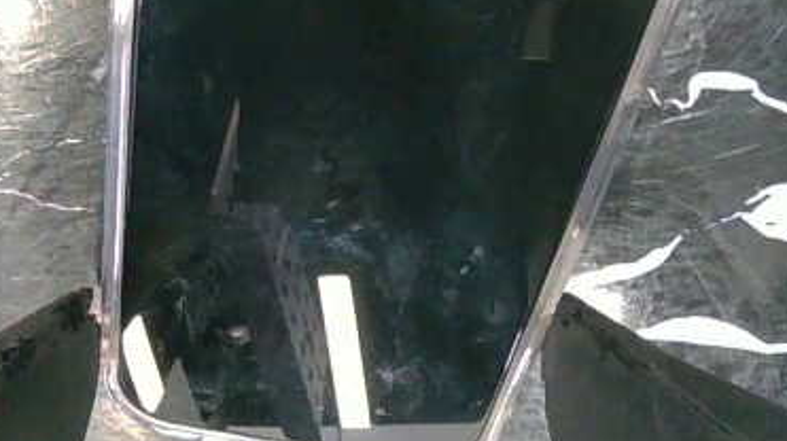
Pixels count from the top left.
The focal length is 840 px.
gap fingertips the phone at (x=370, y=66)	2 inches.
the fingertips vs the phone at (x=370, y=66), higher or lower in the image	Lower.
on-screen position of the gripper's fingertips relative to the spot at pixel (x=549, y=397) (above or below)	Above.
